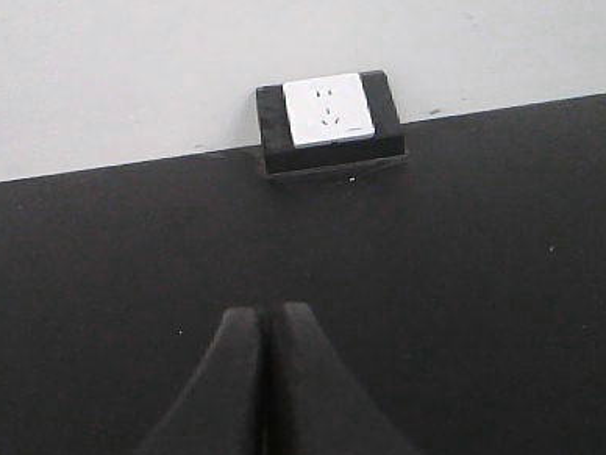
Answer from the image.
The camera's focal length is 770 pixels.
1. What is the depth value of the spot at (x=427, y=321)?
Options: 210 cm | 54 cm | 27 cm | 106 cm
54 cm
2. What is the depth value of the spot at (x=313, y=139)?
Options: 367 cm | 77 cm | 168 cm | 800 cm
77 cm
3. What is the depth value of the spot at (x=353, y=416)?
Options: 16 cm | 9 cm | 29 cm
9 cm
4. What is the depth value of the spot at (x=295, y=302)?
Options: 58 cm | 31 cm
58 cm
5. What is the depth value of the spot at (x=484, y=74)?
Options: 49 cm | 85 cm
85 cm
